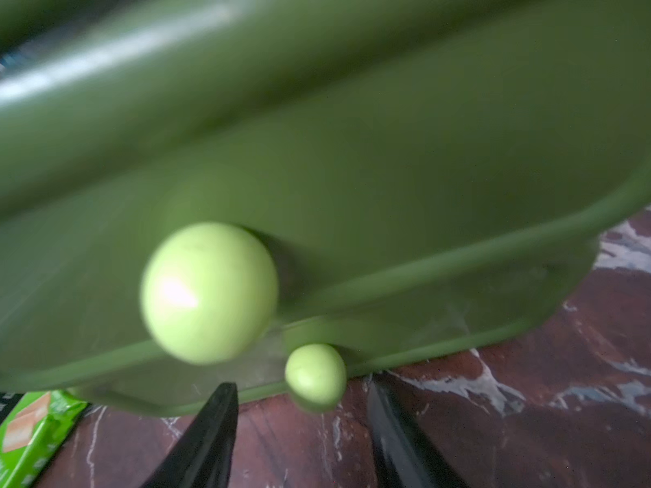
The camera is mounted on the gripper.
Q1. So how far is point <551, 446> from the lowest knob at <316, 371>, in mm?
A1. It's about 99mm.

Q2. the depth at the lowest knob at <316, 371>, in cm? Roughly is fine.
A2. Approximately 9cm.

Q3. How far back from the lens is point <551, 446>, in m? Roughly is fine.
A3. Approximately 0.11m.

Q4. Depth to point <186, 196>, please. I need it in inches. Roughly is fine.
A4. Maybe 2in.

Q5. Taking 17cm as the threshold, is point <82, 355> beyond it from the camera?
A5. no

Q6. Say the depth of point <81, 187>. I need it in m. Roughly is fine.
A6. That's 0.04m.

